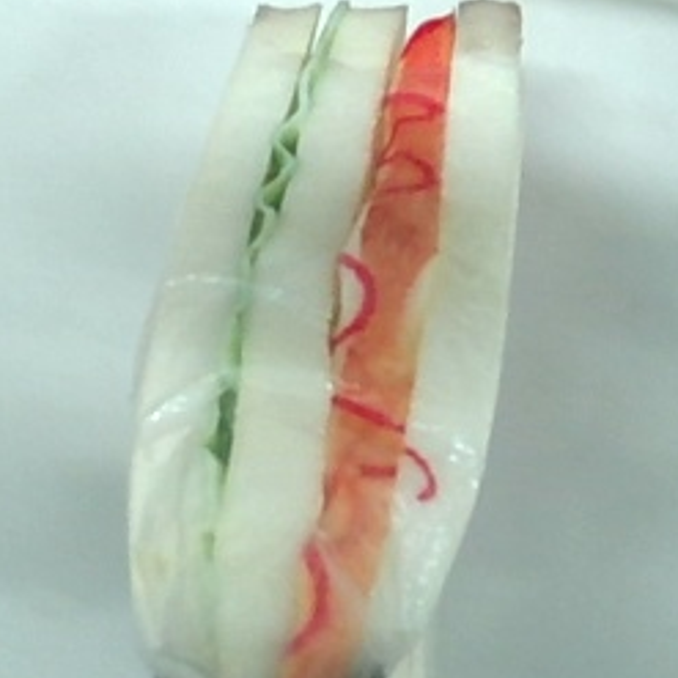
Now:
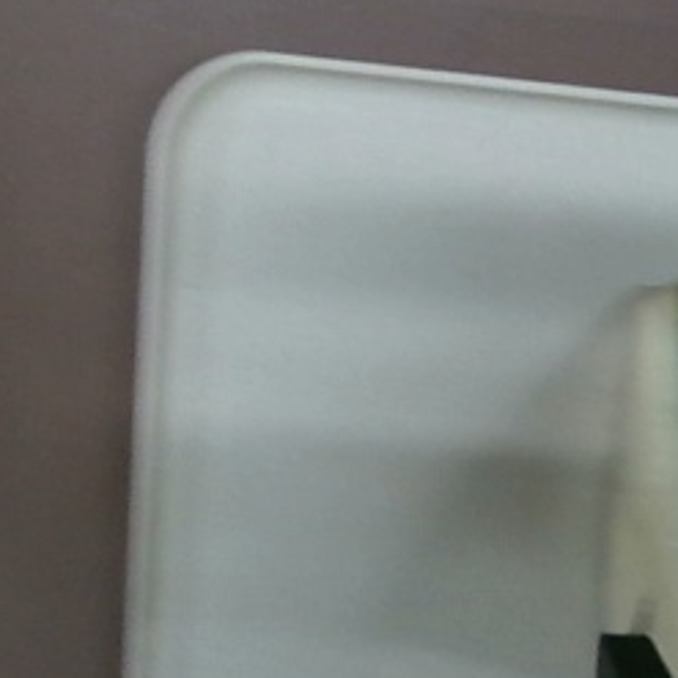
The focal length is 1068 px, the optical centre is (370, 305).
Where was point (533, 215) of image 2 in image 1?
hidden
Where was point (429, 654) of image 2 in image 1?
out of view
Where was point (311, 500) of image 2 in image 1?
[57, 481]
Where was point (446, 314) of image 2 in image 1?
hidden
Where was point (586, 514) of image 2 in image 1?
hidden
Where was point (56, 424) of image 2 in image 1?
out of view
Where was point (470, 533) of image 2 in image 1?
hidden
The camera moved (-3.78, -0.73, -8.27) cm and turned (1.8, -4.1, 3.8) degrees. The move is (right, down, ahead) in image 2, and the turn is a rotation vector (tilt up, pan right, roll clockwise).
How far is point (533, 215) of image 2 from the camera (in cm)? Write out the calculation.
Same point in image 1: hidden, so can't triangulate
Estimated depth: about 33.1 cm
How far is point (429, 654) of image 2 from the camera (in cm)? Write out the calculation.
Same point in image 1: out of view, so can't triangulate
Estimated depth: about 37.2 cm
